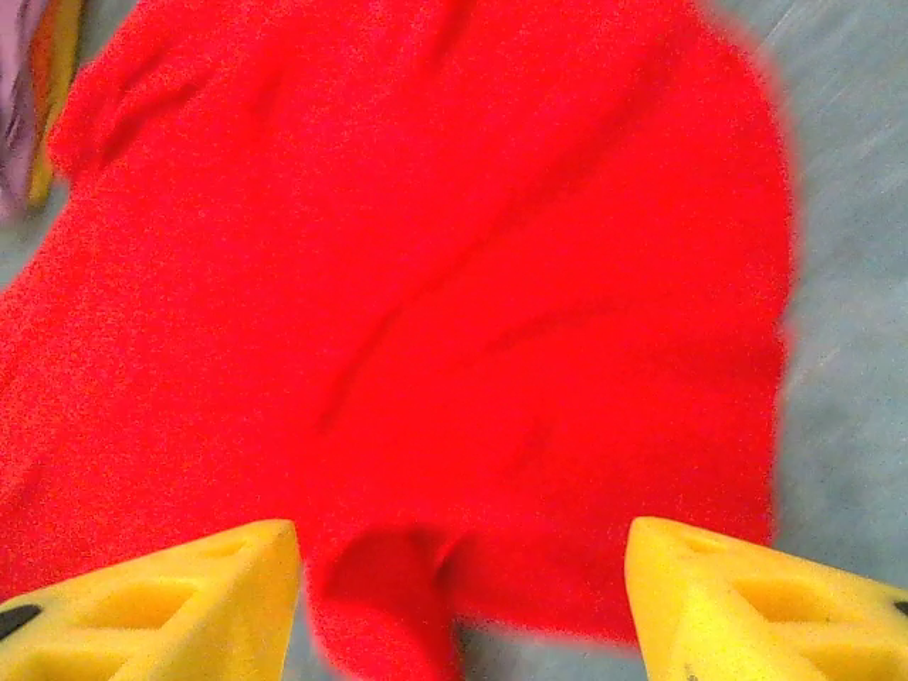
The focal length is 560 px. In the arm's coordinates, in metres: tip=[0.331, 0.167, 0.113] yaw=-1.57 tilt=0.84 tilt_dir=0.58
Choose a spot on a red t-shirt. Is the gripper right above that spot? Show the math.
Red t-shirt: at (427, 285)
Where the gripper would land: (613, 507)
Offset right in the picture ~ -0.068 m
Offset up in the picture ~ 0.081 m
Picture right, in the arm's axes = (cos(yaw), sin(yaw)) = (cos(-1.57), sin(-1.57)) = (0.001, -1.000)
Picture up, in the arm's axes = (-sin(yaw), cos(yaw)) = (1.000, 0.001)
Move = offset right * picture right + offset up * picture up = -0.068 * (0.001, -1.000) + 0.081 * (1.000, 0.001) = (0.081, 0.068) m
New position = tip + move = (0.331, 0.167) + (0.081, 0.068) = (0.412, 0.235) m
Distance to move = sqrt(0.081**2 + 0.068**2) = 0.106 m
Lined up (within 0.02 m)? 0.106 >= 0.02, so no
